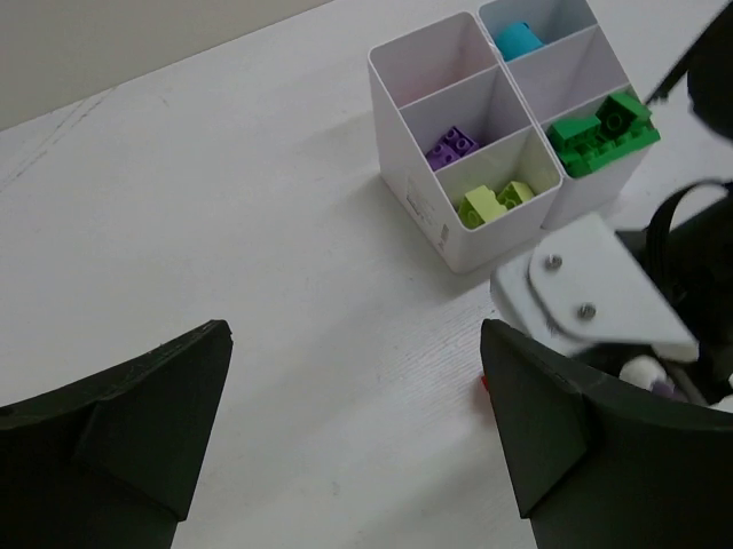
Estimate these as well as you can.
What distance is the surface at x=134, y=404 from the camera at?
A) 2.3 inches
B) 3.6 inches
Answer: B
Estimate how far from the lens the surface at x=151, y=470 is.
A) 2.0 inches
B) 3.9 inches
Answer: B
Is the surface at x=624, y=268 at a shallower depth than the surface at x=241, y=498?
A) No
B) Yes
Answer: B
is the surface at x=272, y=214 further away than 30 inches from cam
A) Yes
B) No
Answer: B
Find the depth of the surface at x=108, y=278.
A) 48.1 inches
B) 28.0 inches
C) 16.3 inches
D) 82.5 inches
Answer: C
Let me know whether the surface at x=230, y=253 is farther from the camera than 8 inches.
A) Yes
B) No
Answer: A
